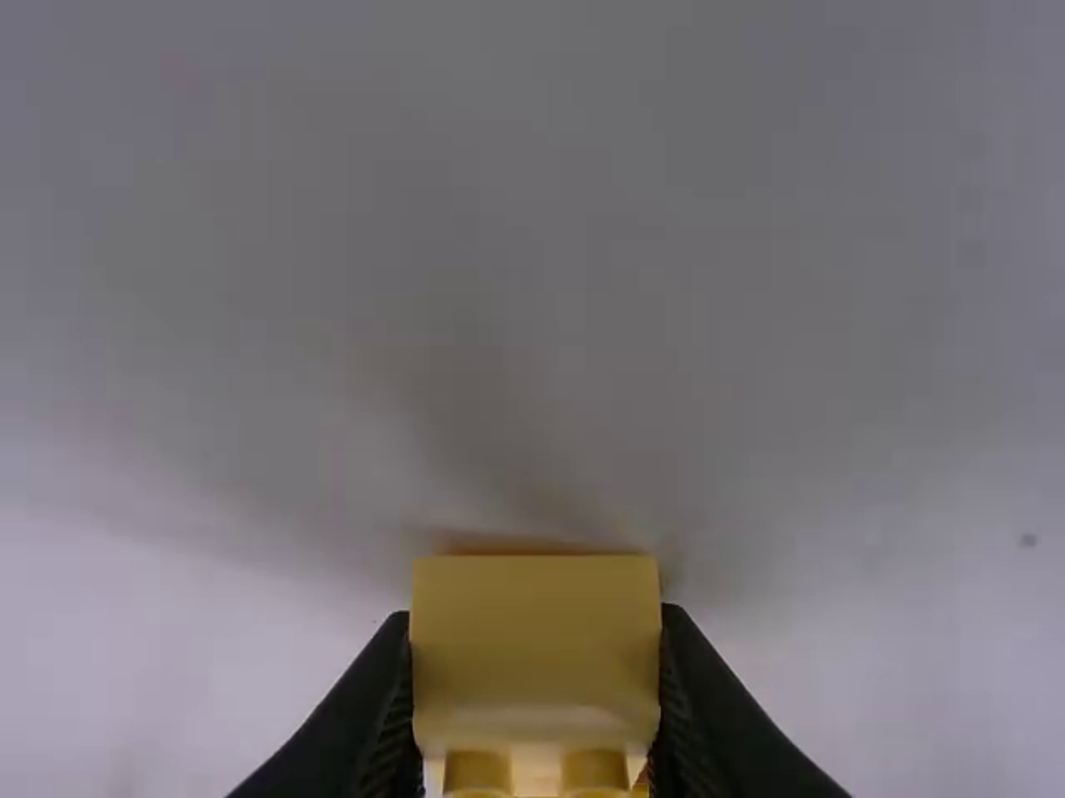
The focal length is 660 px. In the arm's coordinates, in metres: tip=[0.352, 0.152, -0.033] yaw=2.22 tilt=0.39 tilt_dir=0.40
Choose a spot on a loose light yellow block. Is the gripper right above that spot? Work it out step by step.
Loose light yellow block: at (536, 650)
Going straight down, the gripper lands at: (539, 645)
Error right in the picture: about 0.001 m
Error up in the picture: about 0.013 m
Picture right, in the arm's axes = (cos(yaw), sin(yaw)) = (cos(2.22), sin(2.22)) = (-0.605, 0.797)
Picture up, in the arm's axes = (-sin(yaw), cos(yaw)) = (-0.797, -0.605)
Move = error right * picture right + error up * picture up = 0.001 * (-0.605, 0.797) + 0.013 * (-0.797, -0.605) = (-0.011, -0.007) m
Target = tip + move = (0.352, 0.152) + (-0.011, -0.007) = (0.341, 0.145) m
Distance to move = sqrt((-0.011)^2 + (-0.007)^2) = 0.013 m
Lined up (within 0.02 m)? 0.013 < 0.02, so yes
